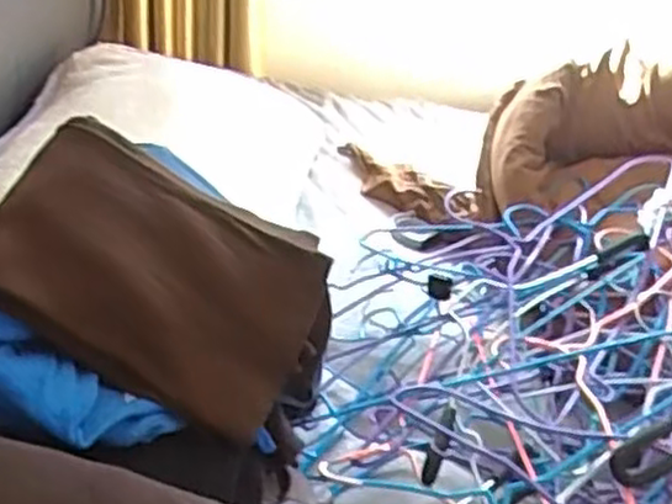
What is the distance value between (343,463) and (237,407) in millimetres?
191

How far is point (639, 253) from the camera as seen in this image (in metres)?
0.930

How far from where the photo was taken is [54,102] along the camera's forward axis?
47.17 inches

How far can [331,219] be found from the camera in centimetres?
127.4

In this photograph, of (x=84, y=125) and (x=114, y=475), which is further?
(x=84, y=125)

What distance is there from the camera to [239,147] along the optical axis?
1.238 metres

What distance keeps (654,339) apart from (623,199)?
0.735 ft

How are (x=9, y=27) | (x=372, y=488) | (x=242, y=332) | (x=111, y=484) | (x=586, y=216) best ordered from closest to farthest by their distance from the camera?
(x=111, y=484), (x=242, y=332), (x=372, y=488), (x=586, y=216), (x=9, y=27)

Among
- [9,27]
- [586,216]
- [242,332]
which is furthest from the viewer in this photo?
[9,27]

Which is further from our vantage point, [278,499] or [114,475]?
[278,499]

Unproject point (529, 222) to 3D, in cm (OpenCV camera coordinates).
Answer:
(22.9, -3.5, 102.4)

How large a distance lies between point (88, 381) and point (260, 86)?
92.0 centimetres

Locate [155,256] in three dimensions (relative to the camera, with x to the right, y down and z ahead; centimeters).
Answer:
(-14.1, 0.4, 66.8)

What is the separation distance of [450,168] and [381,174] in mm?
299

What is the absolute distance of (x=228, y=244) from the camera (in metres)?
0.701

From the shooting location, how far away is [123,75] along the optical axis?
1217mm

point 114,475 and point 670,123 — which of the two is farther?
point 670,123

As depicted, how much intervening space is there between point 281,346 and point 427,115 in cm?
98.8

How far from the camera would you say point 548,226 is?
0.985m

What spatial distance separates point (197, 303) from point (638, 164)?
0.604m

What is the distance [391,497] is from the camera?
0.792 metres

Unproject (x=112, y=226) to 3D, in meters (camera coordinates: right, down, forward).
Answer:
(-0.173, -0.020, 0.661)

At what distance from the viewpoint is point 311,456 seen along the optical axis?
33.36 inches
